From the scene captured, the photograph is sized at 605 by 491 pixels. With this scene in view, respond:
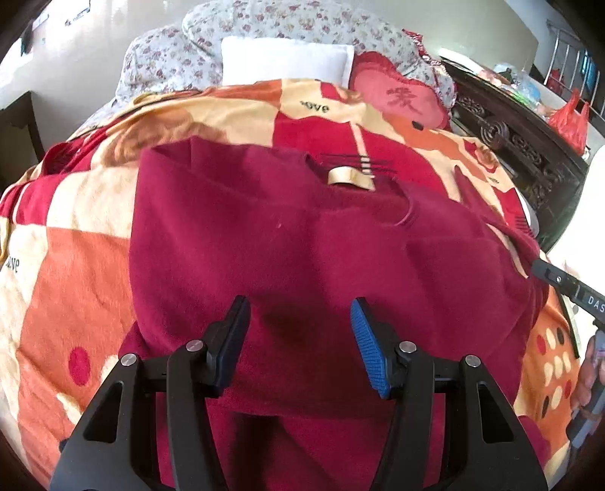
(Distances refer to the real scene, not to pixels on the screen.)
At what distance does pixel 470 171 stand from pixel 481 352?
1.419 ft

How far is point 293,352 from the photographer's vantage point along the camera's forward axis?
0.385 ft

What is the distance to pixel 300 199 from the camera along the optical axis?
0.16 m

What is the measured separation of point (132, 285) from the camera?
0.402 feet

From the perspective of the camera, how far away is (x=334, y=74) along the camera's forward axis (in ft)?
1.83

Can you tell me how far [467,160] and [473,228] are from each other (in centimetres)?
37.4

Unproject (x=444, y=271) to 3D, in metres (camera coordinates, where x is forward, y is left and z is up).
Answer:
(0.148, -0.107, -0.018)

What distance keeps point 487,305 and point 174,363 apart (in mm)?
201

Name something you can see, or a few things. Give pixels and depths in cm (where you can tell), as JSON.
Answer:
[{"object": "patterned blanket", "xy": [76, 264]}, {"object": "red heart cushion", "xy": [401, 102], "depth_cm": 59.1}, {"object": "floral quilt", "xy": [170, 57]}, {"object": "white pillow", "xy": [287, 62], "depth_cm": 50.5}, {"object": "dark red fleece garment", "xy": [303, 246], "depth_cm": 14.0}]

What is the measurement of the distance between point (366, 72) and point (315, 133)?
53.9cm

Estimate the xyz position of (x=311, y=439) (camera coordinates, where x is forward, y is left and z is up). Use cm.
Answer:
(10.5, -0.7, -11.6)

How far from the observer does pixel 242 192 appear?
15.4 cm

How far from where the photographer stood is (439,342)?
12.4 centimetres

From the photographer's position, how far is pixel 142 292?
0.12 m

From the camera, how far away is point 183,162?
14.3cm

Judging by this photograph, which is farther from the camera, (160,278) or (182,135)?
(182,135)

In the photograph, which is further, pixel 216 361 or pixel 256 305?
pixel 256 305

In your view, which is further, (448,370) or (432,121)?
(432,121)
